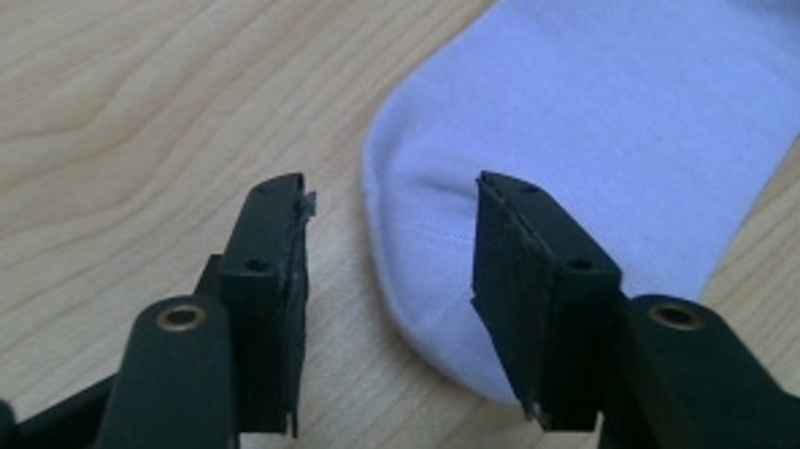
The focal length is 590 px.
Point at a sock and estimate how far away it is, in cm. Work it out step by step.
Pixel: (631, 87)
Endpoints: (481, 20), (738, 222)
Span in pixels = √((738 - 481)² + (222 - 20)²) = 327 px
Real span ≈ 8.1 cm
Distance from the camera = focal length · real span / span in pixels = 590 · 8.1 / 327 = 14.6 cm
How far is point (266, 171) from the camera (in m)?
0.141
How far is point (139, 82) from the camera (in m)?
0.152
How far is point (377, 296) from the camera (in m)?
0.128
